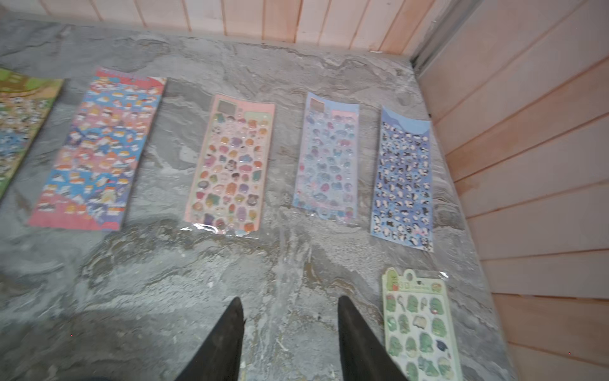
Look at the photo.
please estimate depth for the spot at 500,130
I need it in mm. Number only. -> 328
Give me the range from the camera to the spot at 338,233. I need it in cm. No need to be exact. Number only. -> 29
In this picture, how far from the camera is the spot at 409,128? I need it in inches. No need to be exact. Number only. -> 15
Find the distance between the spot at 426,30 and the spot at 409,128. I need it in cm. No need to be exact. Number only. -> 20
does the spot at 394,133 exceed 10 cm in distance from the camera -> yep
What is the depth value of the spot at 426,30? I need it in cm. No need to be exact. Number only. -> 42
